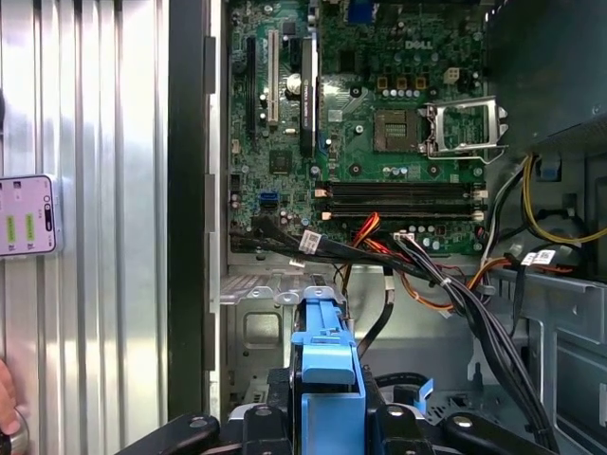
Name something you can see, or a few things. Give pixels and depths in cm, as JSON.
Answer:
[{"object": "phone", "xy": [27, 214], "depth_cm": 36.0}, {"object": "short white word", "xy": [417, 45], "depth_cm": 35.9}, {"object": "table", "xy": [103, 283], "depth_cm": 37.1}, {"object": "motherboard", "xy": [379, 123], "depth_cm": 35.8}]

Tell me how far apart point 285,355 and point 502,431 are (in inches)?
11.30

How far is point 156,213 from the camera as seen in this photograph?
371 millimetres

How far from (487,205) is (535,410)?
0.173 meters

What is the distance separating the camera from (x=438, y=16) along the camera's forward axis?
35.8 centimetres

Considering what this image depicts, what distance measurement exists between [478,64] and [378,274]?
0.737 feet

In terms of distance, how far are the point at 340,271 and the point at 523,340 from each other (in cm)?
20.3

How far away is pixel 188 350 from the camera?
200 millimetres

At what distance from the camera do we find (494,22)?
354 millimetres

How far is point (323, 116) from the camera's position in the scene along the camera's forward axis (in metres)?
0.358

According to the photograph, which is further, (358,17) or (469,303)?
(358,17)

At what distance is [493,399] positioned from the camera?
0.348 meters

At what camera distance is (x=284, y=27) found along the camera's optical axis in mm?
355

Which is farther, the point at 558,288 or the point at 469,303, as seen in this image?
the point at 469,303

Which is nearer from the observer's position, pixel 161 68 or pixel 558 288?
pixel 558 288

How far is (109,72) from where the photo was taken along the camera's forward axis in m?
0.370

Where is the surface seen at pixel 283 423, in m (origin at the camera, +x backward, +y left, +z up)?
(-0.103, 0.005, -0.053)

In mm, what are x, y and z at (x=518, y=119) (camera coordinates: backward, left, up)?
(-317, -184, 95)
